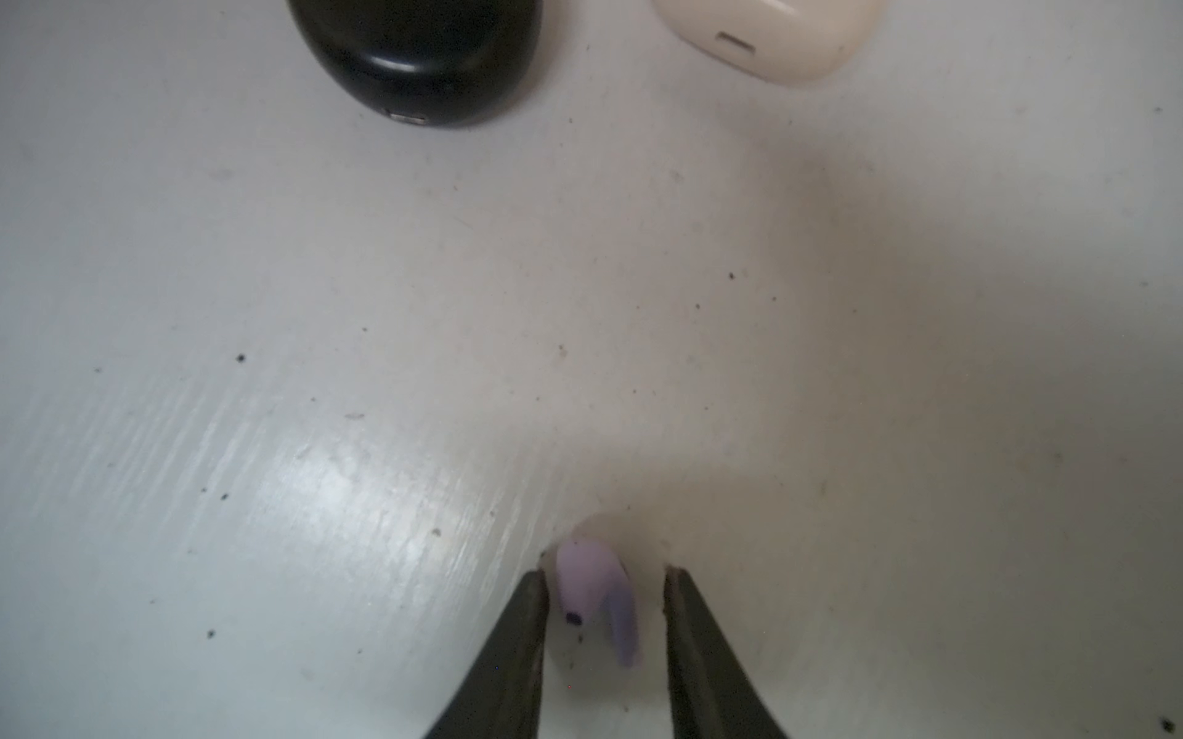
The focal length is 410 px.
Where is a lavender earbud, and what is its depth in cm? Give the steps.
Position in the image: (591, 591)
Edges: (563, 609), (633, 593)
Apparent size = √((633 − 563)² + (609 − 593)²) = 72 px
True size ≈ 1.7 cm
Distance = focal length × true size / apparent size = 410 × 1.7 / 72 = 9.7 cm
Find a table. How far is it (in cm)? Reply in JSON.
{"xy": [384, 384], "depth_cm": 9.3}
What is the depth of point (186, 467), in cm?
8.9
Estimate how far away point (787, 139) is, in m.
0.102
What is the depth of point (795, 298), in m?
0.102
